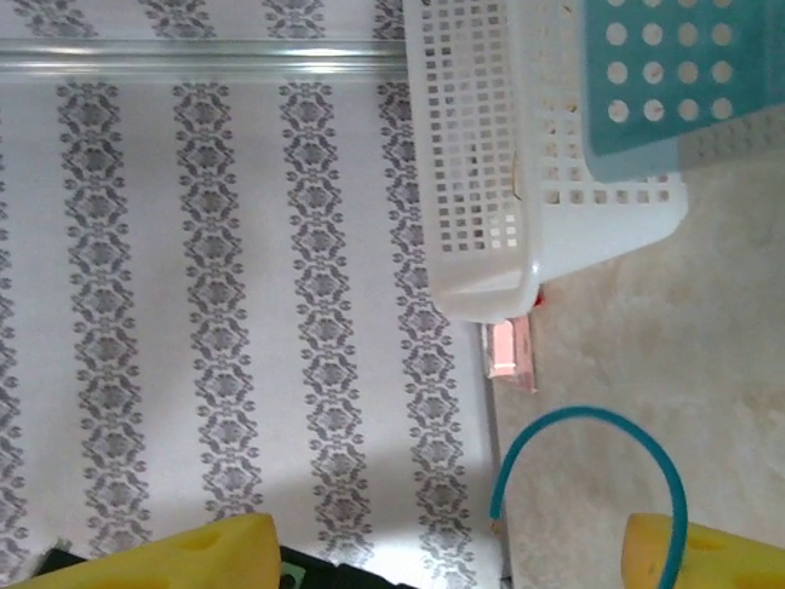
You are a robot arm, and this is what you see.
Prompt: how far is the white basket at (544, 203) off the gripper centerline, left or right, in centimeters?
Response: 4.2 centimeters to the right

Prompt: Should the hand be moved left or right to match up with the light blue perforated plastic basket at (691, 56)?
Response: Right

Prompt: What forward distance along the approach axis separates the fingertips from the light blue perforated plastic basket at (691, 56), in centimeters?
Response: Roughly 18.7 centimeters

Prompt: How far in front of the end effector tip, along its axis, is the white basket at (544, 203), in centimeters?
Response: Roughly 17.3 centimeters

